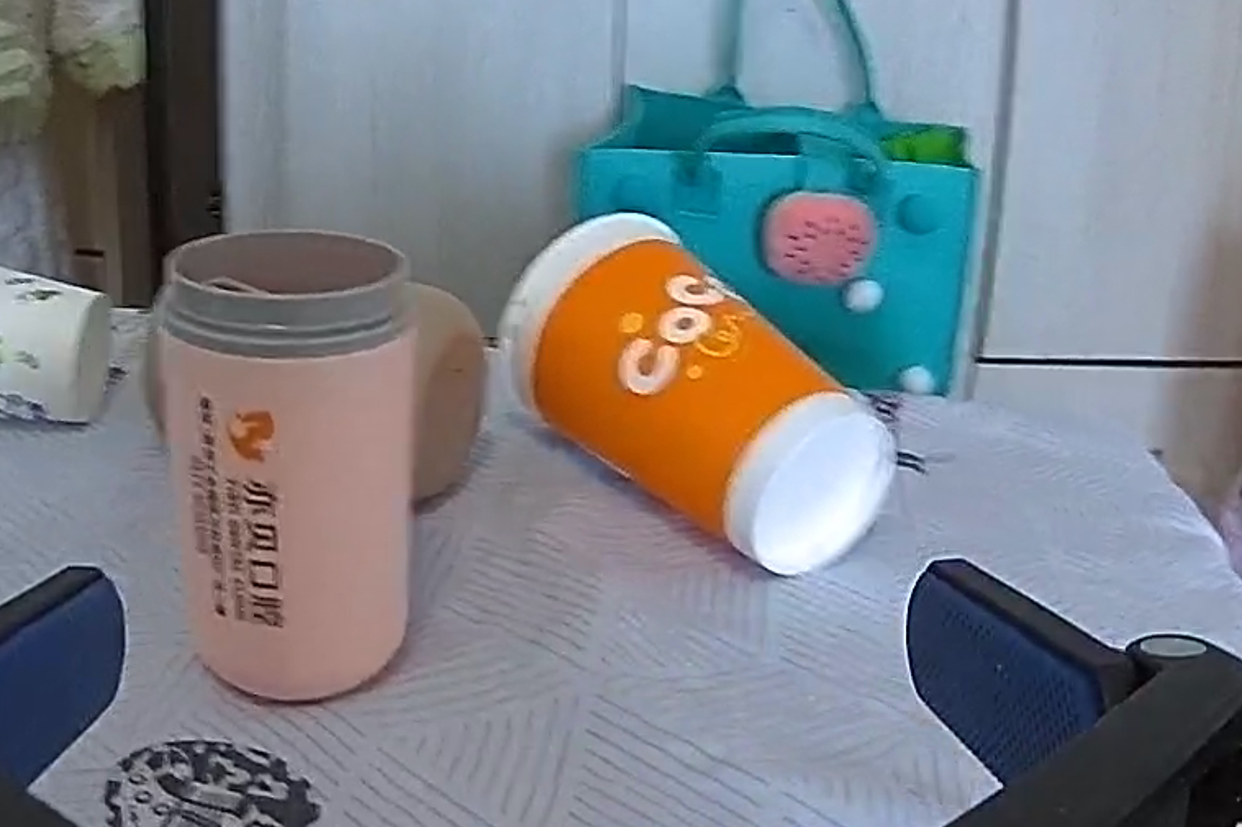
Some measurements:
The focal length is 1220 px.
[request] If you stood behind the lens, would the orange cup near column 628, row 344 be on your right compared to the pale pink cup near column 282, row 329?
[reply] Yes
[request] If you stood beside the camera facing the same way as the lens, which side is the pale pink cup near column 282, row 329 on, right or left?
[reply] Left
[request] When rendering a z-buffer whose values increase with distance from the camera, which has the smaller value, the orange cup near column 628, row 344 or the pale pink cup near column 282, row 329?
[reply] The pale pink cup
